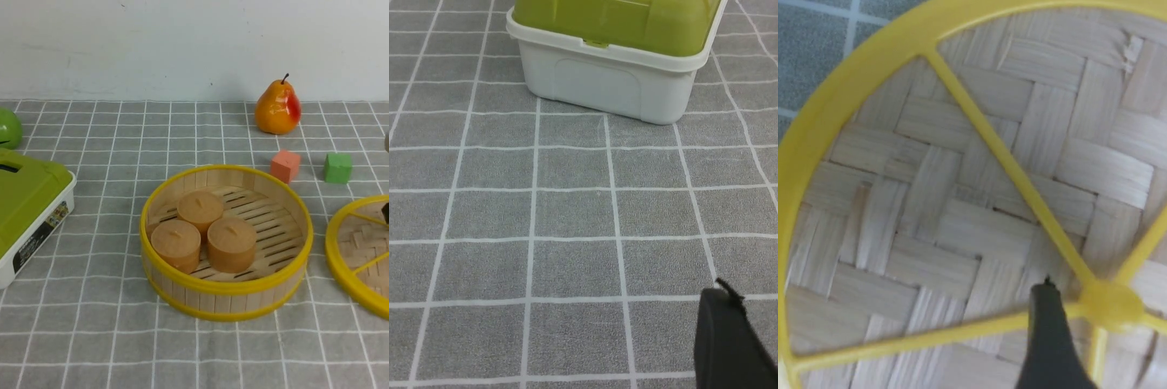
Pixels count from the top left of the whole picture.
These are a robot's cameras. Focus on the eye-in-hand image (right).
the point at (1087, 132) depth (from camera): 0.18 m.
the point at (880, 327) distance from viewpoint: 0.16 m.
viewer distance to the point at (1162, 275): 0.17 m.
